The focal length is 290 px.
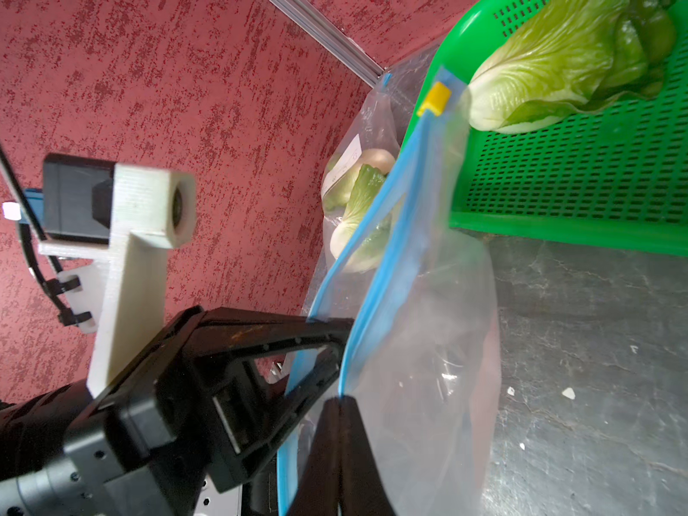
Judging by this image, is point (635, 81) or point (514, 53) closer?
point (635, 81)

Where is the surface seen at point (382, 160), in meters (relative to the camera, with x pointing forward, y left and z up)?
(0.440, -0.057, 0.139)

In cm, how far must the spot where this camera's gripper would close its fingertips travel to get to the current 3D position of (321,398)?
6.8

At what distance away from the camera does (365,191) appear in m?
0.42

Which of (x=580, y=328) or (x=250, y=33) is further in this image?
(x=250, y=33)

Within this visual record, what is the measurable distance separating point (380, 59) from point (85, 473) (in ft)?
2.69

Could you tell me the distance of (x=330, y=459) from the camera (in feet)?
0.23

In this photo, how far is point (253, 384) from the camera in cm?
14.5

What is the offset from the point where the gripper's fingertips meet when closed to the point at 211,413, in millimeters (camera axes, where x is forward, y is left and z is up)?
(25, 53, -12)

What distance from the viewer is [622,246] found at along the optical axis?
0.617ft

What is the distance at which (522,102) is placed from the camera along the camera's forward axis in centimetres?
29.7

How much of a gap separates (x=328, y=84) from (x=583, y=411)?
2.343 ft

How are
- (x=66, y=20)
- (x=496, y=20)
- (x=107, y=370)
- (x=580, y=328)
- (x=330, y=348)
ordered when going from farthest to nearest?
(x=66, y=20)
(x=496, y=20)
(x=580, y=328)
(x=330, y=348)
(x=107, y=370)

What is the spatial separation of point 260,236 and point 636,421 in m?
0.61

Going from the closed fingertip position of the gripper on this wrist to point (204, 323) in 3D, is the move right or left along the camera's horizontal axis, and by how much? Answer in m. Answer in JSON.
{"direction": "left", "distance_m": 0.068}

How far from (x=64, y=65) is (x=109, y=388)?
1.964ft

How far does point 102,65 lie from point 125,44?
0.05 m

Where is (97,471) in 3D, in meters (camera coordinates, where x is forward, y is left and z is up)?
(0.090, 0.079, -0.063)

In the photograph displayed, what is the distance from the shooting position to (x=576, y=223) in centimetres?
21.0

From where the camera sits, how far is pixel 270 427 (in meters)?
0.14

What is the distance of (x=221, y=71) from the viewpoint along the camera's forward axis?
1.854 feet

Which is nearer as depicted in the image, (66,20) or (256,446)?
(256,446)

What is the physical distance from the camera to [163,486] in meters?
0.10

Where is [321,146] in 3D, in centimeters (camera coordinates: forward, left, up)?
(70.5, 5.7, 25.6)

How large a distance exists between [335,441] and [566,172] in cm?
35.5

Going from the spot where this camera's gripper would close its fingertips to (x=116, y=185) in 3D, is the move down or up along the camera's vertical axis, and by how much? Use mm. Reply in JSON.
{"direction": "up", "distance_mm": 74}

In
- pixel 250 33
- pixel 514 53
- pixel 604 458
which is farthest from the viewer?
pixel 250 33
